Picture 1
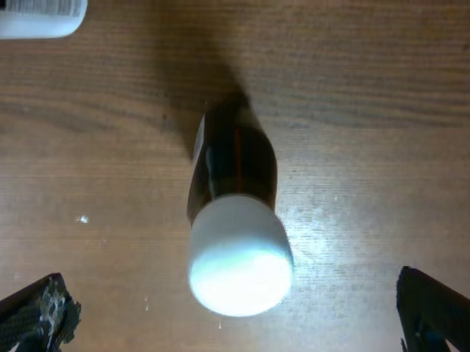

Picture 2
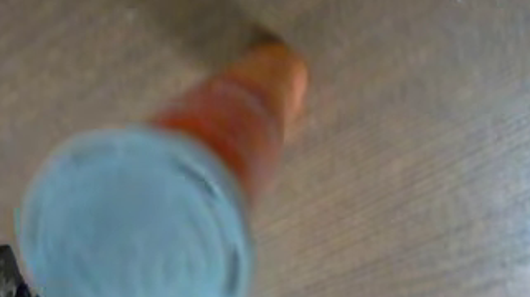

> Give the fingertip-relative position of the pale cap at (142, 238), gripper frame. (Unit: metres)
Left: 0.019 metres / up: 0.020 metres / back: 0.013 metres.
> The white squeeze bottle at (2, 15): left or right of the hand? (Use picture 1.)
Left.
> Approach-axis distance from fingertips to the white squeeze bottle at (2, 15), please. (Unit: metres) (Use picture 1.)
0.030 metres.
